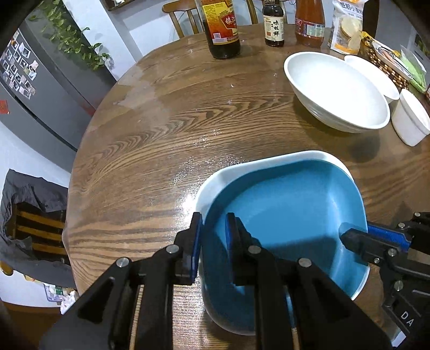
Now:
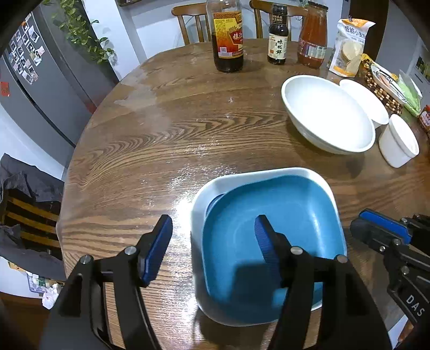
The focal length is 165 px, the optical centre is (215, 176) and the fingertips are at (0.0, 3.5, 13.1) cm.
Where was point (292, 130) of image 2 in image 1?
[300, 110]
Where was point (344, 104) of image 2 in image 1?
[352, 79]
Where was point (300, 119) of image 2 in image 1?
[309, 96]
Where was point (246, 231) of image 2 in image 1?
[256, 225]
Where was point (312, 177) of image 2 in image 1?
[330, 160]
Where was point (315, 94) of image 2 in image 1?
[320, 70]
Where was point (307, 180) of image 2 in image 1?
[325, 163]
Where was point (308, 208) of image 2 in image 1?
[328, 194]
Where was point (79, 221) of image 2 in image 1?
[83, 229]
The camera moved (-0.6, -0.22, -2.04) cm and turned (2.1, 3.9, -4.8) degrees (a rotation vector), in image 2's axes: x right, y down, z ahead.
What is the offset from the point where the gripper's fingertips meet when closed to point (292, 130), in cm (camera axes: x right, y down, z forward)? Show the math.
Same point in image 1: (300, 110)
Lens distortion: too large to triangulate
Estimated depth ~ 21.7 cm
Right of the camera ~ 11.3 cm
Down from the camera ~ -6.8 cm
From the fingertips = (right, down, depth) - fingertips = (11.3, -6.8, 21.7) - (0.0, 3.5, 13.1) = (11.3, -10.3, 8.6) cm
Between the fingers? no
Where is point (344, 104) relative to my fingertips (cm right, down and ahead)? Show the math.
Same point in image 1: (352, 79)
Lens distortion: too large to triangulate
Estimated depth ~ 18.2 cm
Right of the camera ~ 20.3 cm
Down from the camera ~ -11.3 cm
From the fingertips = (right, down, depth) - fingertips = (20.3, -11.3, 18.2) - (0.0, 3.5, 13.1) = (20.3, -14.8, 5.1) cm
Between the fingers? no
